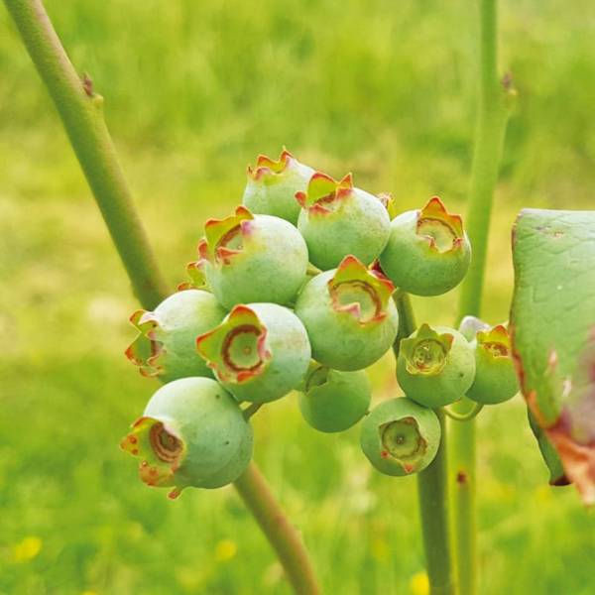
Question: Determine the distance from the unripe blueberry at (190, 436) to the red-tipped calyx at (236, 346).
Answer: ~0.011 meters.

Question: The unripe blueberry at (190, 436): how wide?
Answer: ~0.012 meters.

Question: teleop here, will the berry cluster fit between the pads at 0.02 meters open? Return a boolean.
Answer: False

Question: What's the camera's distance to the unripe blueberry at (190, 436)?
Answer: ~0.161 meters.

